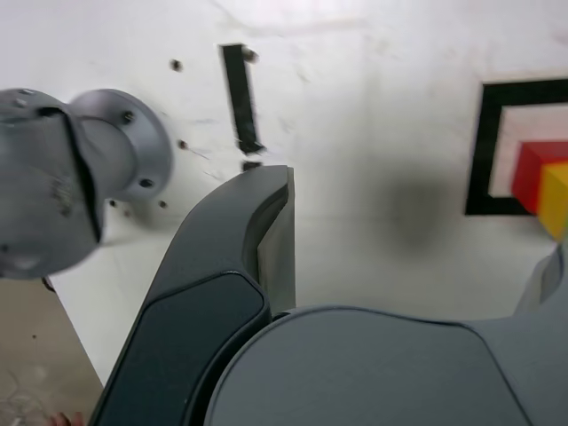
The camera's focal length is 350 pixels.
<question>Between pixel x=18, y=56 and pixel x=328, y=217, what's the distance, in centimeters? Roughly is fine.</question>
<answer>31</answer>
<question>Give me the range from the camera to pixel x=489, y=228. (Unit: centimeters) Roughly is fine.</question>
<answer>29</answer>
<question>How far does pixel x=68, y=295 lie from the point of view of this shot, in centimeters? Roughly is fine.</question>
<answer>45</answer>
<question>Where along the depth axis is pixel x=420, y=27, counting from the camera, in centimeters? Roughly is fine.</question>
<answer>23</answer>
